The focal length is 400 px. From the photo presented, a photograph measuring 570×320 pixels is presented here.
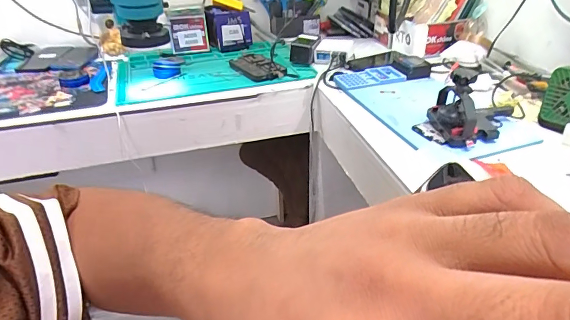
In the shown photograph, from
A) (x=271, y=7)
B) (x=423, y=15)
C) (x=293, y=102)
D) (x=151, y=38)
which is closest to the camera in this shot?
(x=151, y=38)

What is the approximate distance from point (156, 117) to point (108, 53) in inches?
11.29

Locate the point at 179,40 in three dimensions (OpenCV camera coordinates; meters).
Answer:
(-0.245, -0.280, 0.955)

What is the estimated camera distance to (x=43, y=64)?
0.920 m

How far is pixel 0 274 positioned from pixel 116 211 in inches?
2.79

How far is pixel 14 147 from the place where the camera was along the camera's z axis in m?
0.746

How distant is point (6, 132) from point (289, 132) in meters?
0.535

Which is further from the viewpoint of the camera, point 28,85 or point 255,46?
point 255,46

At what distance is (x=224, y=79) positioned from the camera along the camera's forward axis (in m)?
0.903

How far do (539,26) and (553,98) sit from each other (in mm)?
229

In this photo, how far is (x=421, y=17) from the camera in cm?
99.9

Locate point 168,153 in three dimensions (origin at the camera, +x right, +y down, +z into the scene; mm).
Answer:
(-244, -14, 868)

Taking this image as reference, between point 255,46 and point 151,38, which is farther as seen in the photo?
point 255,46

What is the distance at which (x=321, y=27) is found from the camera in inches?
49.66

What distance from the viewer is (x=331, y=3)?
1.248 metres

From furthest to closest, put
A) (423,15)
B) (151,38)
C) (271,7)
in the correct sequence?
(271,7), (423,15), (151,38)

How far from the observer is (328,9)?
4.060 ft

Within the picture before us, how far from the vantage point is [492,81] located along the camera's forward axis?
32.72 inches

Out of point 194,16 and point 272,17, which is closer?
point 194,16

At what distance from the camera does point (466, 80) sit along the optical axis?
61.6 centimetres

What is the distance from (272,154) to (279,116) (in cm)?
10.6

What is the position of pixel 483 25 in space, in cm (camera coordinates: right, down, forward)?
(47.6, -32.3, 93.3)

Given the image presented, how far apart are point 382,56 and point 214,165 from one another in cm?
52.8
